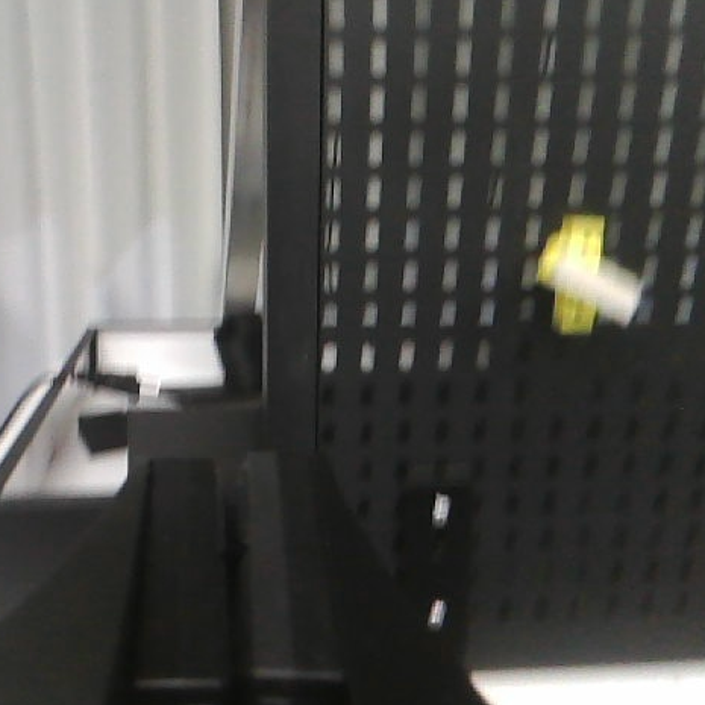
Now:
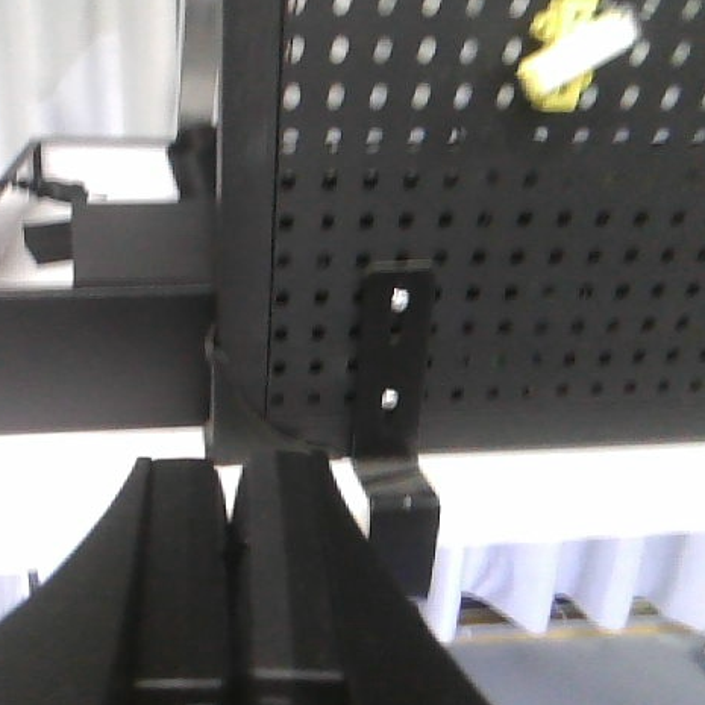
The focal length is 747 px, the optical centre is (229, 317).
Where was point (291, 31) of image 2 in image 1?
[328, 259]
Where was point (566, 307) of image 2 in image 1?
[606, 517]
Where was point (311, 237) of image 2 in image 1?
[352, 446]
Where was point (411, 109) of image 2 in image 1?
[440, 332]
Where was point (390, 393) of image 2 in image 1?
[435, 603]
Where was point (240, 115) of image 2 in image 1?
[283, 337]
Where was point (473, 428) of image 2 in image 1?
[523, 641]
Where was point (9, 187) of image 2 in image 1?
[68, 380]
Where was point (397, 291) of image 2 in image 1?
[439, 497]
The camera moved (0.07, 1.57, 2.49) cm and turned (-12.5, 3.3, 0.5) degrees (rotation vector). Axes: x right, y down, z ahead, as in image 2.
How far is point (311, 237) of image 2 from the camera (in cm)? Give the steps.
Same point in image 1: (352, 446)
Lens distortion: small
Without the rotation = (352, 446) rotated by (12.5, -3.3, -0.5) degrees = (307, 280)
Parallax in y = 280 − 237 = 43 px
Pixels from centre = 280 − 317 = -37 px
Depth = (focal length × move down − pixels from centre × move ahead) ÷ parallax = (747 × 1.57 − (-37) × 2.49) ÷ 43 = (1172.79 − (-92.13)) ÷ 43 = 1264.92 ÷ 43 = 29.4 cm
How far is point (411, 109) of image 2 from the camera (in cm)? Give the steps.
Same point in image 1: (440, 332)
Lens distortion: small
Without the rotation = (440, 332) rotated by (12.5, -3.3, -0.5) degrees = (397, 166)
Parallax in y = 166 − 109 = 57 px
Pixels from centre = 166 − 317 = -151 px
Depth = (focal length × move down − pixels from centre × move ahead) ÷ parallax = (747 × 1.57 − (-151) × 2.49) ÷ 57 = (1172.79 − (-375.99)) ÷ 57 = 1548.78 ÷ 57 = 27.2 cm
